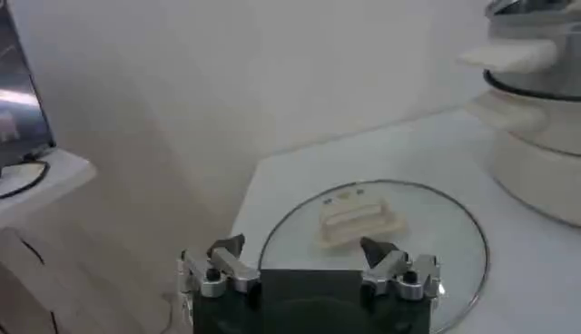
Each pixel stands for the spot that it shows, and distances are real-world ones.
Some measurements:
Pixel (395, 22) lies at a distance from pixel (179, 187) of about 671 mm.
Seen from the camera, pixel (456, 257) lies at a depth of 333 mm.
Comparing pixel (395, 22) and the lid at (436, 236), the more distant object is pixel (395, 22).
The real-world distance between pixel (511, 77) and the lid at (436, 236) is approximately 193 mm.
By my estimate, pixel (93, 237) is 987 mm from the camera.
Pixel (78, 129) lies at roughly 791 mm from the camera.
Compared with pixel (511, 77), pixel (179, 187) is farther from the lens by 540 mm.
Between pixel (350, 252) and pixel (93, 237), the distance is 950 mm.
